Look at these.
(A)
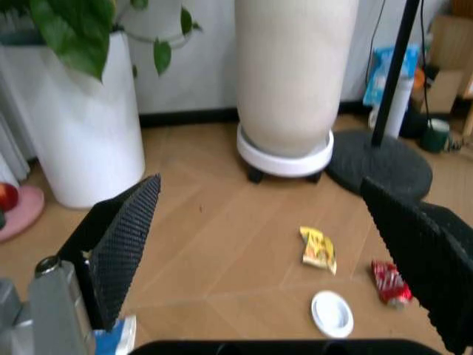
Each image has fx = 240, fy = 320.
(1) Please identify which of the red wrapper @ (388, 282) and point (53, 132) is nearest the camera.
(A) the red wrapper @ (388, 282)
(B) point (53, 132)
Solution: (A)
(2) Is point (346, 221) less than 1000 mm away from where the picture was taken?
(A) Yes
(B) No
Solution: (A)
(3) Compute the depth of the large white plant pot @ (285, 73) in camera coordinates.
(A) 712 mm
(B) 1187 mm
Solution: (A)
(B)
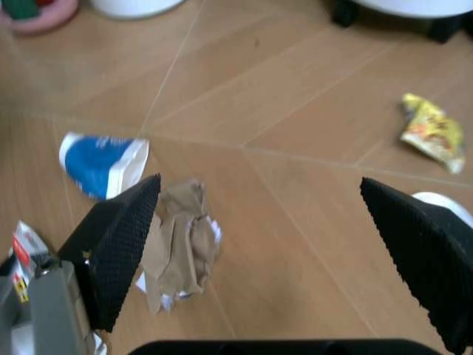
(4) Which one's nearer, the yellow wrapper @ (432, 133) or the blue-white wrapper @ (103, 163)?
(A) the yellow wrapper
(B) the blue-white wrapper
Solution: (B)
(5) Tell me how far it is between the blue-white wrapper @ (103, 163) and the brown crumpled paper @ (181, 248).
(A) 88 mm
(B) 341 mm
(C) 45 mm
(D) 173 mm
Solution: (D)
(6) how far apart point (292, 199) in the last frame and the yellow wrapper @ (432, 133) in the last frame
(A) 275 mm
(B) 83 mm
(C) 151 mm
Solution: (A)
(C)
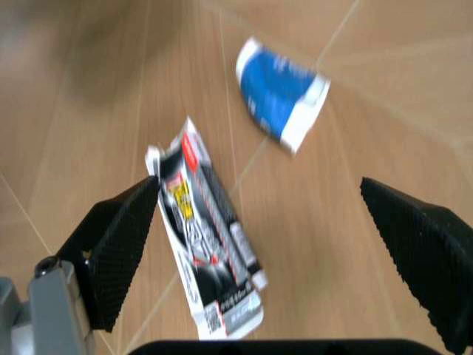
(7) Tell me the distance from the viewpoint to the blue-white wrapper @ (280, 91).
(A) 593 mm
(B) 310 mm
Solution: (B)
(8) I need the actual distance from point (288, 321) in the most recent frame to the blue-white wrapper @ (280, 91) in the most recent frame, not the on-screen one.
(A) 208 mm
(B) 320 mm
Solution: (A)
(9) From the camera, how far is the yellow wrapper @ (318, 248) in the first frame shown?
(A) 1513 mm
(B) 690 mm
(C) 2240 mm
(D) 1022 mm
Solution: (B)
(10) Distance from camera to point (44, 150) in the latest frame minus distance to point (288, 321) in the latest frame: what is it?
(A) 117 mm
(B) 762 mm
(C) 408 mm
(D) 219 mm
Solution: (A)
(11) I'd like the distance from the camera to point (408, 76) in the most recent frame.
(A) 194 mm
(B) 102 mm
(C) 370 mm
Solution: (C)
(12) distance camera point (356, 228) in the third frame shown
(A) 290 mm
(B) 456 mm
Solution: (A)
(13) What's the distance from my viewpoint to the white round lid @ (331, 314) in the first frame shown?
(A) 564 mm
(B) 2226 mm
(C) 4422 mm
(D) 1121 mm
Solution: (A)
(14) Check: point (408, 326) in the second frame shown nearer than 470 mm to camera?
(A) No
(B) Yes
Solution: (B)
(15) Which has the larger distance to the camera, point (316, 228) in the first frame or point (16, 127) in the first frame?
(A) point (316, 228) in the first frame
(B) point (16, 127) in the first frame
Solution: (B)
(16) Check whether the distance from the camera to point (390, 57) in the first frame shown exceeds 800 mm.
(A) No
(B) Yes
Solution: (B)
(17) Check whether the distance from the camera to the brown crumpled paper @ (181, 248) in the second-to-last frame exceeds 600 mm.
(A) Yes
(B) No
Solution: (B)
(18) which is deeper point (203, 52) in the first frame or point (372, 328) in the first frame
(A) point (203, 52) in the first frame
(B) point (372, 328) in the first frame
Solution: (A)
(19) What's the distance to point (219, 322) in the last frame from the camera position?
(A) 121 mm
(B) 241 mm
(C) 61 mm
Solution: (B)
